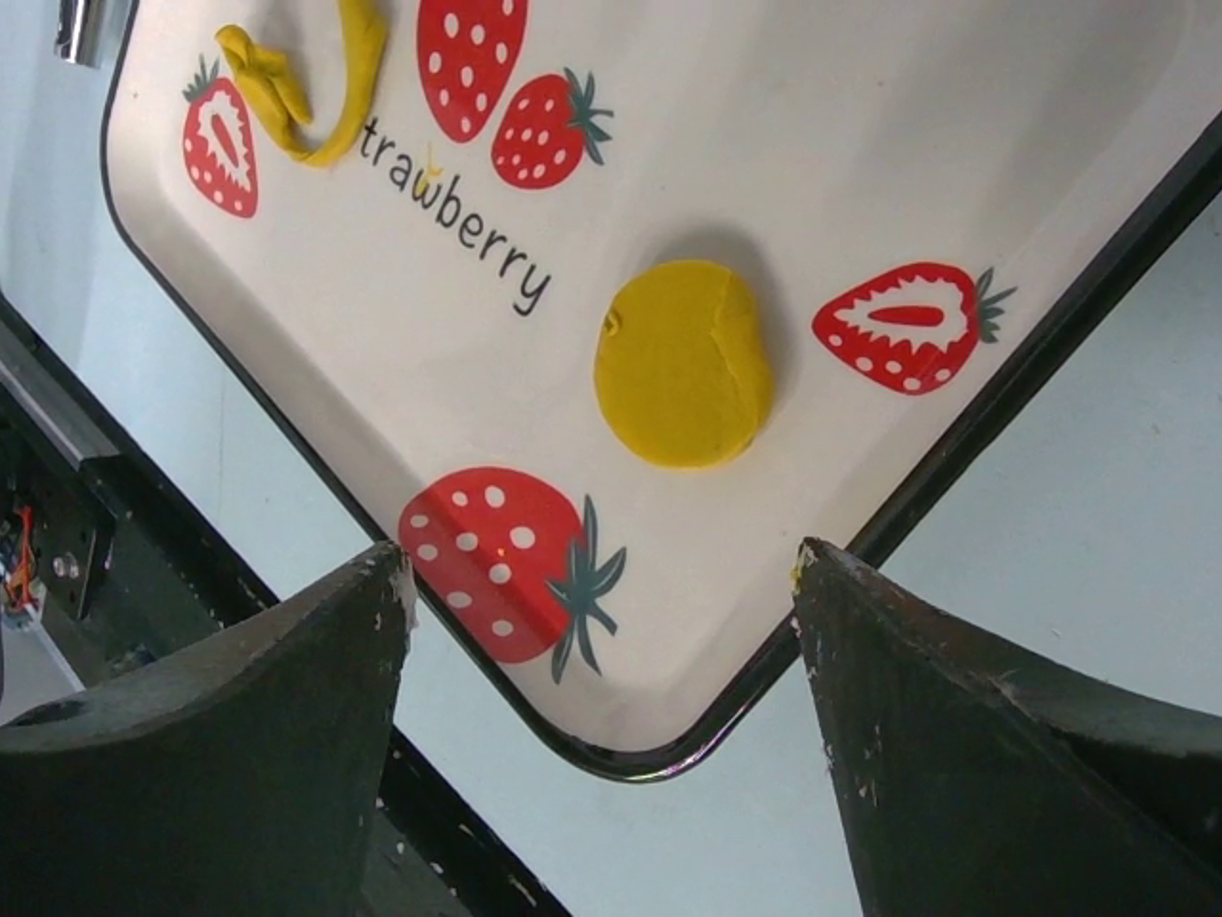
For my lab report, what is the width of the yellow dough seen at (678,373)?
approximately 4.7 centimetres

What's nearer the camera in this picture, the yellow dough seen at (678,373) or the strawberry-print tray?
the strawberry-print tray

